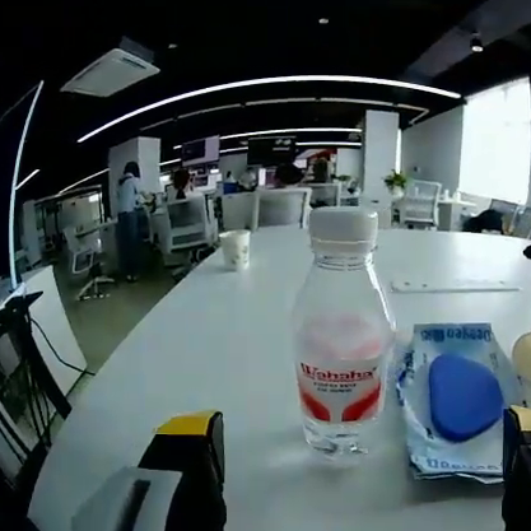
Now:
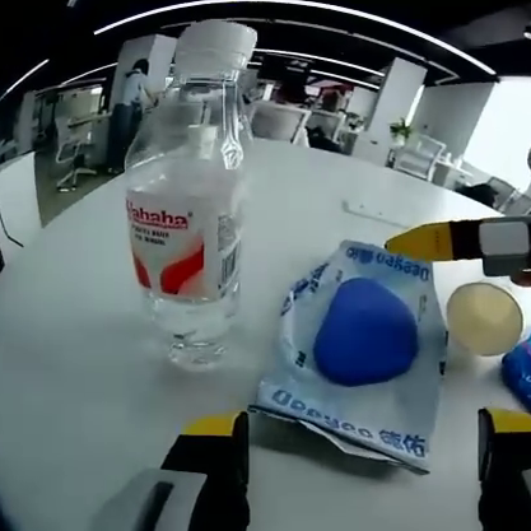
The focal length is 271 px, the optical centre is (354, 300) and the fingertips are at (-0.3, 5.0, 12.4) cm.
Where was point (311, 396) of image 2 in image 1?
[448, 456]
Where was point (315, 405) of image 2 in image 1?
[454, 461]
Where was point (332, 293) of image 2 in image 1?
[427, 374]
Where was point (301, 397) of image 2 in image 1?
[443, 459]
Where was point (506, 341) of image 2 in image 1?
out of view
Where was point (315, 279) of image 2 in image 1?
[409, 367]
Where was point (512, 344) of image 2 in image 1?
out of view
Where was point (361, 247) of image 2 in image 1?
[432, 328]
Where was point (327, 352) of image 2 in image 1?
[445, 421]
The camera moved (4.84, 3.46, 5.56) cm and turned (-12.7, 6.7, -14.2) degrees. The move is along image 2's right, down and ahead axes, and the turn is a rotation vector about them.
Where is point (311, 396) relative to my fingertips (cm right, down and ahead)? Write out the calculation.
Match in image 1: (448, 456)
Lens distortion: too large to triangulate
Depth ≈ 14.8 cm
Right of the camera ≈ -2.5 cm
Down from the camera ≈ 5.5 cm
Offset = (right, down, depth) - fingertips = (-2.5, 5.5, 14.8) - (-0.3, 5.0, 12.4) = (-2.2, 0.5, 2.4) cm
Between the fingers? no
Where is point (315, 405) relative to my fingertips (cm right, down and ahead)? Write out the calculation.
Match in image 1: (454, 461)
Lens distortion: too large to triangulate
Depth ≈ 14.2 cm
Right of the camera ≈ -2.2 cm
Down from the camera ≈ 5.9 cm
Offset = (right, down, depth) - fingertips = (-2.2, 5.9, 14.2) - (-0.3, 5.0, 12.4) = (-1.9, 0.9, 1.8) cm
Between the fingers? no
